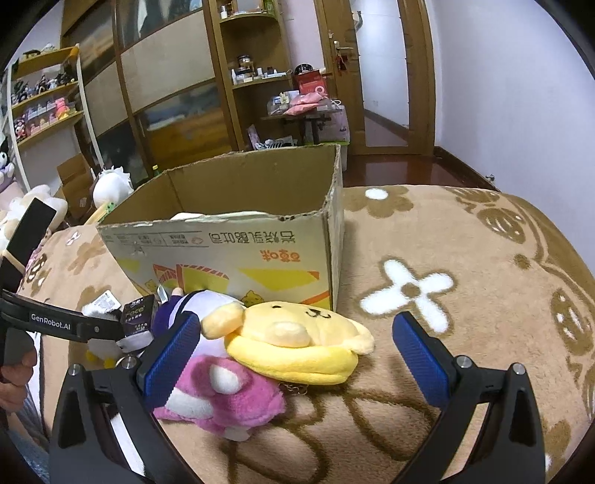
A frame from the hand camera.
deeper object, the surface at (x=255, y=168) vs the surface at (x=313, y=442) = the surface at (x=255, y=168)
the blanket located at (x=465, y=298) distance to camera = 16.7 cm
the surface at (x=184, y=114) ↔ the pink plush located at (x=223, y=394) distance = 153.4 cm
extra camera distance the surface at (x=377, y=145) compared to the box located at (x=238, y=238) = 160.3 cm
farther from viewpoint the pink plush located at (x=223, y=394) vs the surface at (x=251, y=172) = the surface at (x=251, y=172)
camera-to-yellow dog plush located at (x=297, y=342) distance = 10.4 cm
